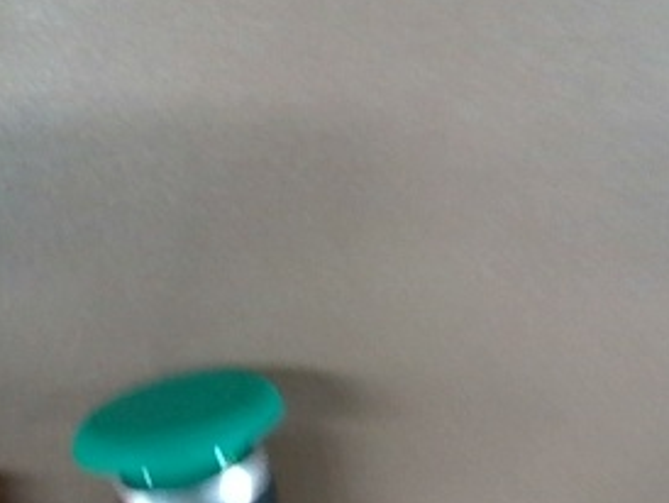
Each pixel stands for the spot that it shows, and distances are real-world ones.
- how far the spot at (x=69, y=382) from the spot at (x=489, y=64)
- 10 cm
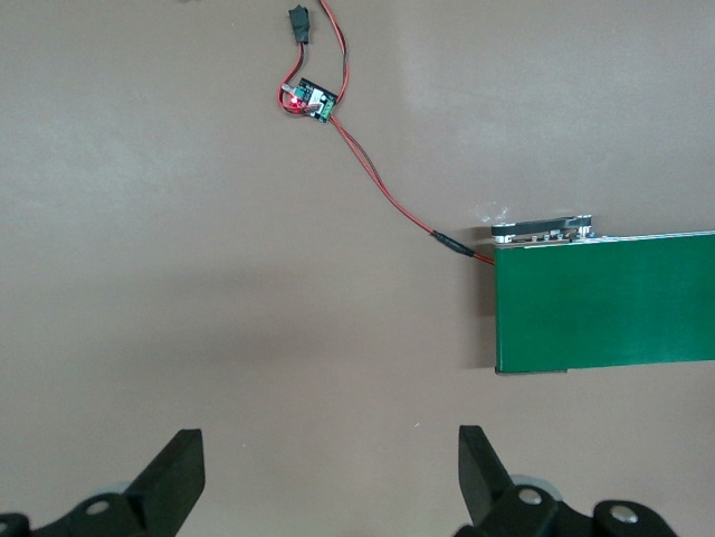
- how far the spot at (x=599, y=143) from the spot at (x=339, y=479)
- 57 cm
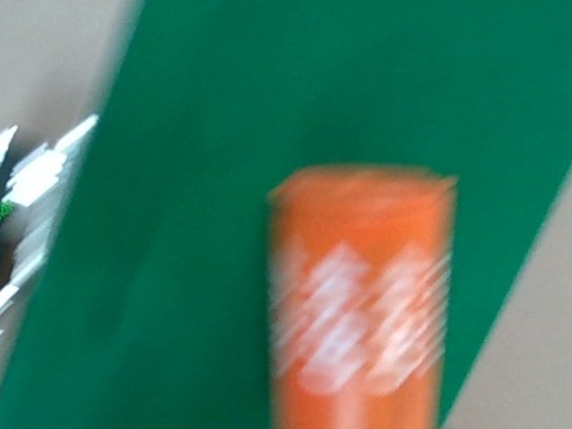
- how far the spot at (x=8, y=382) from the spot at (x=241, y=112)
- 11 cm
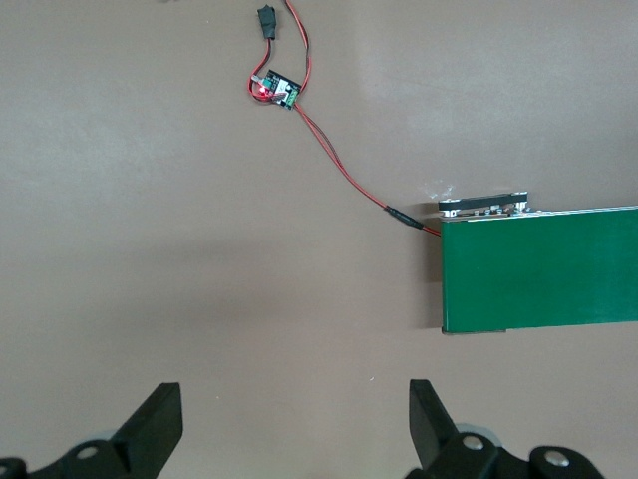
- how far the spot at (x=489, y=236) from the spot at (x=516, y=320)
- 12 cm
